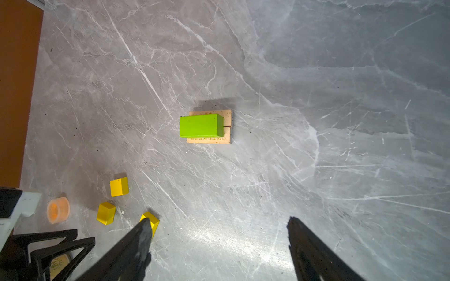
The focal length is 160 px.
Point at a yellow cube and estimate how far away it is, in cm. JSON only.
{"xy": [106, 209], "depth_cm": 31.3}
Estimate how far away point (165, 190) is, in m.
0.29
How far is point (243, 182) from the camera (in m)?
0.24
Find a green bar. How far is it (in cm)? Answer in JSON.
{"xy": [197, 126], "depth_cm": 22.6}
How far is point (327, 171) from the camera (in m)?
0.21
